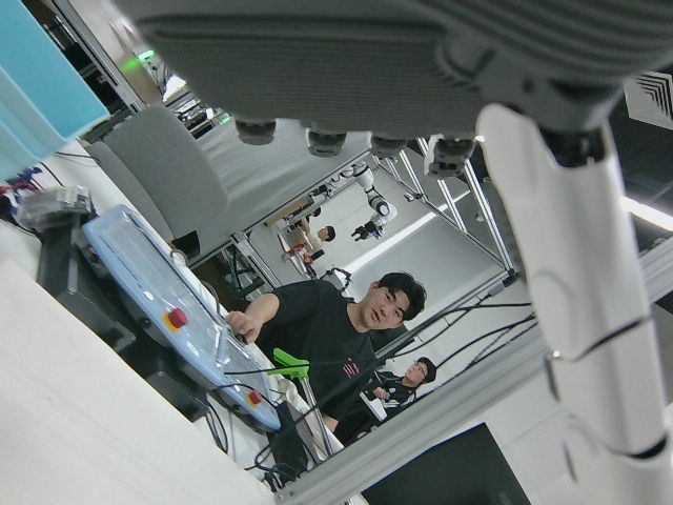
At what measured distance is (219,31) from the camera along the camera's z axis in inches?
3.11

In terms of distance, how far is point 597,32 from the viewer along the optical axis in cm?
6.6

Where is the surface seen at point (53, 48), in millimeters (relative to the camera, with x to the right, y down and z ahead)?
(-367, -260, 625)

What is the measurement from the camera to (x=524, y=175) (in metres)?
0.103

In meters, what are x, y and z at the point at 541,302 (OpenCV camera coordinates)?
(0.054, 0.014, 0.130)

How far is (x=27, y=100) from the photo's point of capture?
1.419 feet

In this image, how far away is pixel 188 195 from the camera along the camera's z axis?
1.743 metres

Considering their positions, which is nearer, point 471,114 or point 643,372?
point 471,114

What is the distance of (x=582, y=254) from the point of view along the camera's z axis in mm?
109

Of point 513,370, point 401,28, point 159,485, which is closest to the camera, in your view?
point 401,28

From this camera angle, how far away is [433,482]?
110.3 cm

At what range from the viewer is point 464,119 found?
0.098 m

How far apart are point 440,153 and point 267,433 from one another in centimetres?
100.0

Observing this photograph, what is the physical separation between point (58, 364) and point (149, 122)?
1.389 m

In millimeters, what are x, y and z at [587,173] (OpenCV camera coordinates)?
(50, -15, 97)

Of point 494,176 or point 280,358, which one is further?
point 280,358

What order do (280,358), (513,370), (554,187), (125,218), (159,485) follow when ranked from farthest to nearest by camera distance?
(280,358)
(125,218)
(513,370)
(159,485)
(554,187)

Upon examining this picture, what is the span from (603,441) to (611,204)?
0.098 m

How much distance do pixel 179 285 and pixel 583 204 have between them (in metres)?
0.803

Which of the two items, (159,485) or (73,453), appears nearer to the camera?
(73,453)

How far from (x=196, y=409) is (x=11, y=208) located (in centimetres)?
38.0

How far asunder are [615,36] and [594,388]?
11.6 centimetres

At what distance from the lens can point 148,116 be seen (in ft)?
5.471
